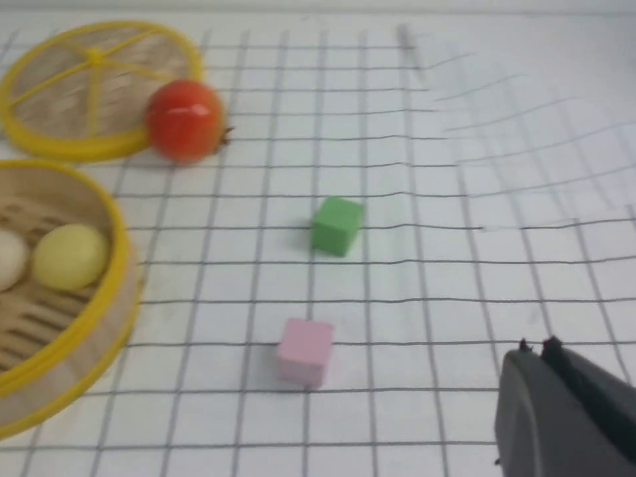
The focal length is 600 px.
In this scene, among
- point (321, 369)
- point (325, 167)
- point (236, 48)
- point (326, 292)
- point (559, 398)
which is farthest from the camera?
point (236, 48)

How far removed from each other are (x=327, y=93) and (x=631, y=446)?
0.620 m

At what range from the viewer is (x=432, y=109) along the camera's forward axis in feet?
2.131

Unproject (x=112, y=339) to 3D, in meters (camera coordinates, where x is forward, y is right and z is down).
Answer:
(0.437, -0.151, 0.074)

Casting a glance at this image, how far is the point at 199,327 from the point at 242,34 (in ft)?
1.374

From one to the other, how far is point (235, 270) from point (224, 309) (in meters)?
0.040

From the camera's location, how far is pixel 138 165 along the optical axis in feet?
1.985

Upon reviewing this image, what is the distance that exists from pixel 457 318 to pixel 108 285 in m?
0.271

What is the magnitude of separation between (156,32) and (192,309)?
14.46 inches

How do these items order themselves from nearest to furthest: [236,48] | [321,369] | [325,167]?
[321,369]
[325,167]
[236,48]

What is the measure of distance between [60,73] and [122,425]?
404 millimetres

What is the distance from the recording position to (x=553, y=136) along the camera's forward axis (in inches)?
24.39

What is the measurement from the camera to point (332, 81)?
686 millimetres

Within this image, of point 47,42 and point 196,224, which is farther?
point 47,42

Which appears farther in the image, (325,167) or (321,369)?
(325,167)

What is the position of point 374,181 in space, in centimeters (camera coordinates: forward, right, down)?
(58.5, 5.5, -5.6)

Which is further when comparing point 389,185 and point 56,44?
point 56,44

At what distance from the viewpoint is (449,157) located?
0.605 meters

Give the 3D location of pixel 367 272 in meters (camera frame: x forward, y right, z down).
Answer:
(0.519, 0.043, 0.030)

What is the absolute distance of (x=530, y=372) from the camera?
0.100 metres

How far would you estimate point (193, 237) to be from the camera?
546 mm

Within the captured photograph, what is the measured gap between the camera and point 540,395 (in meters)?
0.093

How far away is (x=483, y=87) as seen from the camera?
2.200 ft
